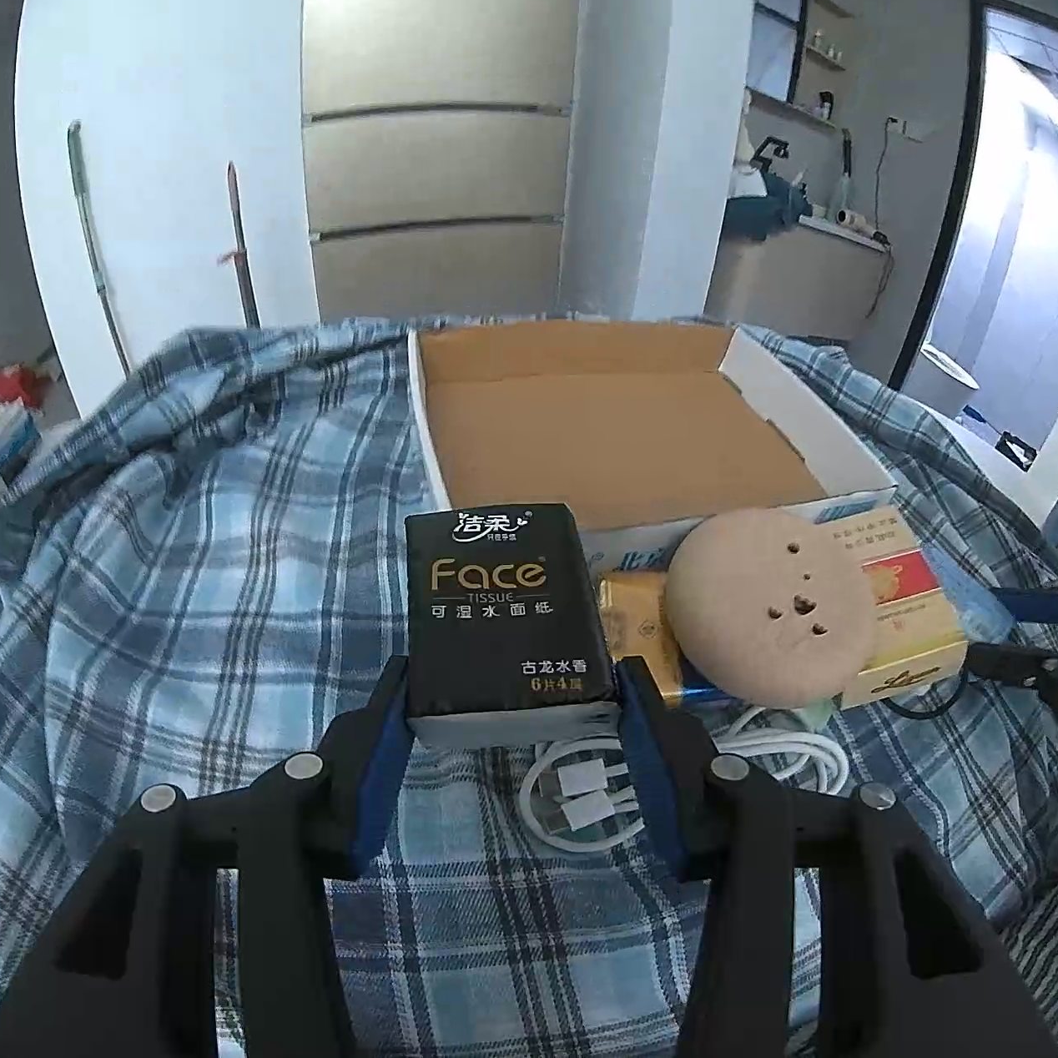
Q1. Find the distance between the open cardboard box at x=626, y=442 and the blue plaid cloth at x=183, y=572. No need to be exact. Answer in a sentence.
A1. Between the open cardboard box and the blue plaid cloth, the distance is 25 cm.

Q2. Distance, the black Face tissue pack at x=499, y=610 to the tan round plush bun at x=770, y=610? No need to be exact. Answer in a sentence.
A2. The straight-line distance between the black Face tissue pack and the tan round plush bun is 10 cm.

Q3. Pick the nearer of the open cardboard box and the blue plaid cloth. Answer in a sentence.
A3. Checking the open cardboard box against the blue plaid cloth, the one with less depth is the blue plaid cloth.

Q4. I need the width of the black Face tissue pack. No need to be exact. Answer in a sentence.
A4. The black Face tissue pack is approximately 5 cm in width.

